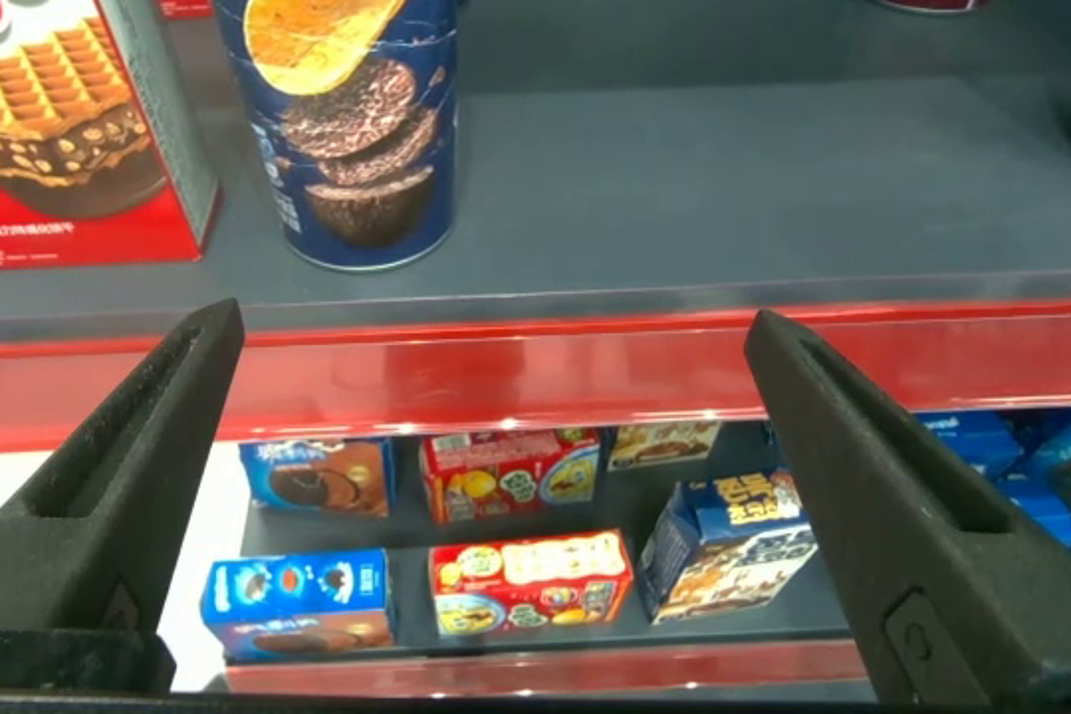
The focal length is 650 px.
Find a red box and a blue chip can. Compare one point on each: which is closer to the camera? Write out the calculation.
Red box: pixel (532, 584), depth ≈ 47.5 cm
Blue chip can: pixel (344, 62), depth ≈ 18.1 cm
Comparison: 18.1 < 47.5
Closer to the camera: blue chip can
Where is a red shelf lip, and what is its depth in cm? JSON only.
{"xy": [960, 356], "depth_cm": 21.8}
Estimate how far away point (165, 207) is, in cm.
22.5
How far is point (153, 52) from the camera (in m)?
0.201
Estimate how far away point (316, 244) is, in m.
0.233
